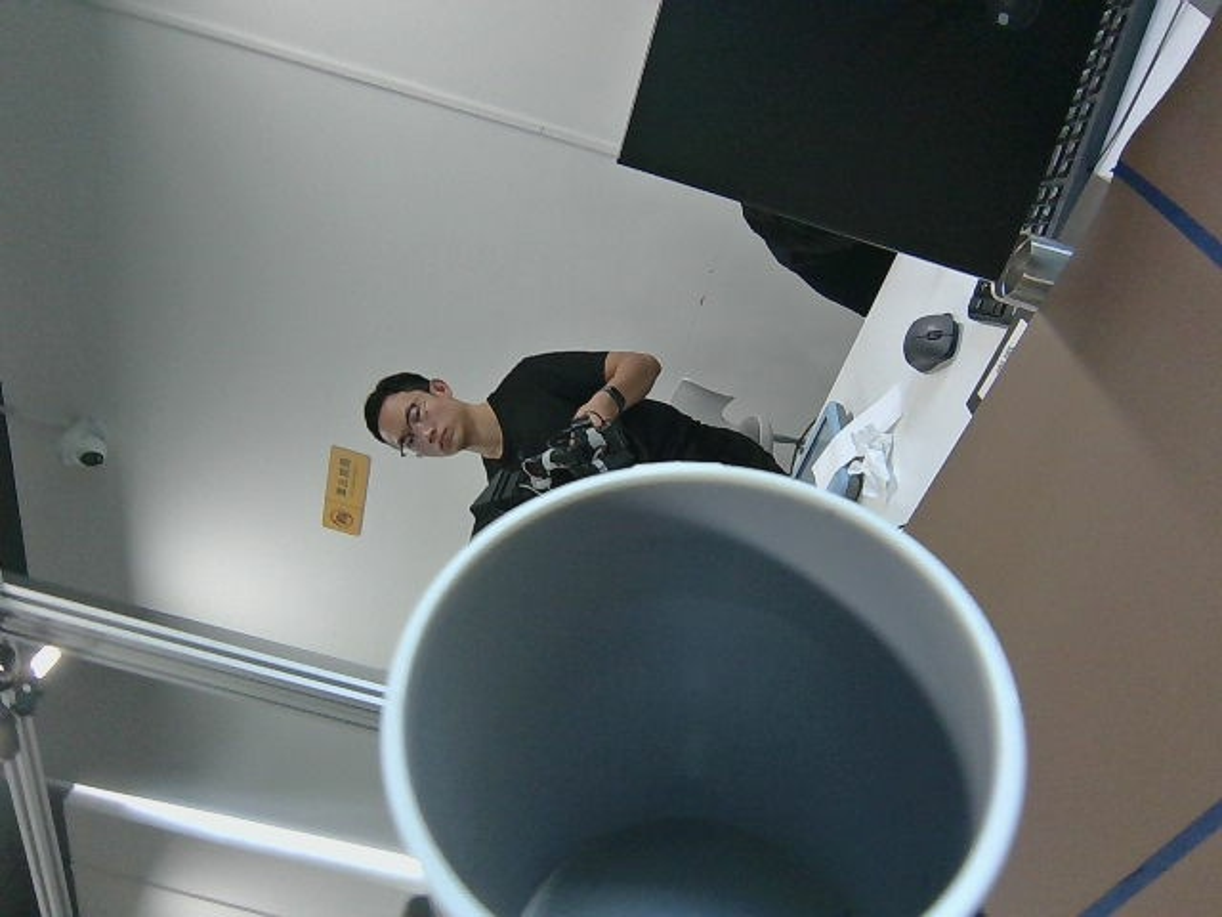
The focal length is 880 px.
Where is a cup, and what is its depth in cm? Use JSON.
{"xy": [690, 688], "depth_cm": 15.4}
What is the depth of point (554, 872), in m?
0.158
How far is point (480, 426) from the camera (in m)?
2.050
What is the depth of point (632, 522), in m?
0.128
